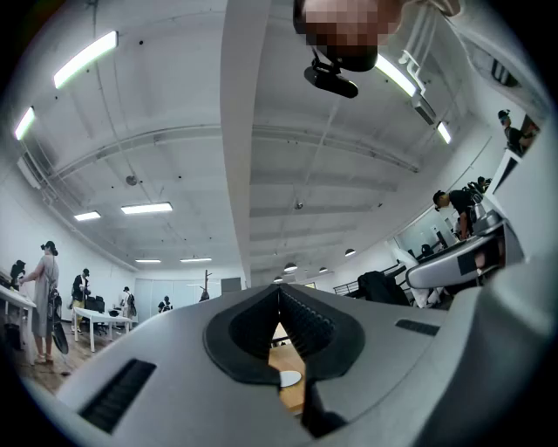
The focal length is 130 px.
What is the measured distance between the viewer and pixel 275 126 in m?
1.844

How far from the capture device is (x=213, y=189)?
9.791 feet

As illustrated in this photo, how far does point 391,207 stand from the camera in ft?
16.215

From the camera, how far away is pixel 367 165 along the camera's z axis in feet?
10.316

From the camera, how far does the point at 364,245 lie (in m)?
6.710

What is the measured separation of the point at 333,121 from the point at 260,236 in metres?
4.289

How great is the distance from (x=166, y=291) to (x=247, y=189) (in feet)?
22.246

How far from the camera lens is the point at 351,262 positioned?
24.903ft

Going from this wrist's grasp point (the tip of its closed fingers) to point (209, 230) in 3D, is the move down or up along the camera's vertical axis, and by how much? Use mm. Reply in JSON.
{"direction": "down", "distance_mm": 239}

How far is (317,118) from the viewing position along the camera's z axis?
1.825 meters

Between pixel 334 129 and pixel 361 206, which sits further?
pixel 361 206

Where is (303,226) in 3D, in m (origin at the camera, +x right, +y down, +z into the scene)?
(0.973, 0.194, 5.202)

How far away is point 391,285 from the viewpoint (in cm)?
125.4

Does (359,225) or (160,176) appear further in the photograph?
(359,225)

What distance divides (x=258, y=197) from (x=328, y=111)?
101.10 inches

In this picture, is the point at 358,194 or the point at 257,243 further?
the point at 257,243

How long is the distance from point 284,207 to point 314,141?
2.230 m

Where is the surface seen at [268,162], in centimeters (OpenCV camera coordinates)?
(-24.1, -125.8, 267.9)

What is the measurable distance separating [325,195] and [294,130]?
245.9cm

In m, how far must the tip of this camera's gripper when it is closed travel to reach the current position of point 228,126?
1.011

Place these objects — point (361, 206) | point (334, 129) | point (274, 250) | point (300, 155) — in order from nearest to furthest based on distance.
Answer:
point (334, 129) < point (300, 155) < point (361, 206) < point (274, 250)

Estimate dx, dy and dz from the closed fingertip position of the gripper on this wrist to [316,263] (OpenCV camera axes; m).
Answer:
(2.467, 2.757, 8.432)

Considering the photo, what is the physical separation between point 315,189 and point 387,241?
18.606 ft

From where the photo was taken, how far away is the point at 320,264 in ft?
28.367

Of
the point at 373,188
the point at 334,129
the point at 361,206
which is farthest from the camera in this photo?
the point at 361,206

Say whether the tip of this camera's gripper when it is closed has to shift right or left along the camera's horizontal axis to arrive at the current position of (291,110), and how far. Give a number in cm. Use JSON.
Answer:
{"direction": "right", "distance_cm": 18.0}

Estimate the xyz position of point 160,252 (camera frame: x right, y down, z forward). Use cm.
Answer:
(-556.8, 146.2, 490.1)
